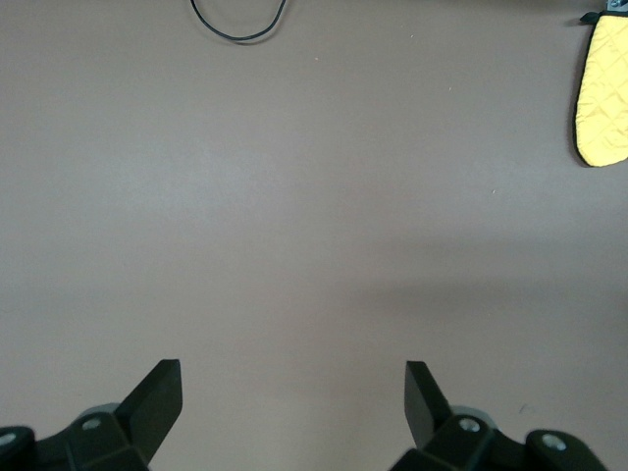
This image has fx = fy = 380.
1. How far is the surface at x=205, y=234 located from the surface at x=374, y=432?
0.447 m
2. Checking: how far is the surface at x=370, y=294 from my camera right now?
0.638 m
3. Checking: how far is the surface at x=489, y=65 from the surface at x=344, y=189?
0.306 m
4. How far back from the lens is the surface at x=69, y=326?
0.645 m
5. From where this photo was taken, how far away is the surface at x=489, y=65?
0.608 m
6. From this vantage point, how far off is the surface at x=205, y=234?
0.631 m
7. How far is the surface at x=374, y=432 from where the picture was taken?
0.657 m
